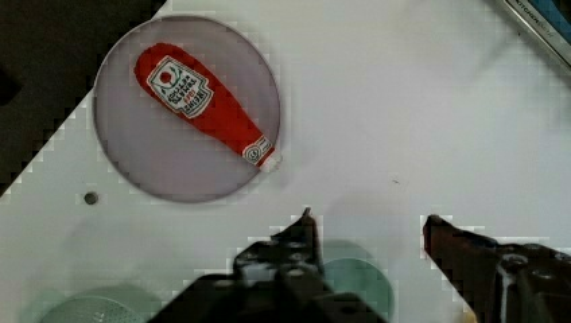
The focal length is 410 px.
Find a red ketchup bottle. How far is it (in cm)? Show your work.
Location: (175, 78)
Endpoints: (197, 128), (226, 87)
Size in the image = √((226 − 197)² + (128 − 87)²) = 50 px
Physical size ≈ 5.8 cm
Distance = focal length × physical size ÷ size in the image = 410 × 5.8 ÷ 50 = 47.6 cm
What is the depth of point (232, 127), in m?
0.48
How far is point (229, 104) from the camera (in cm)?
48.3
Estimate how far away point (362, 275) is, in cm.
54.4
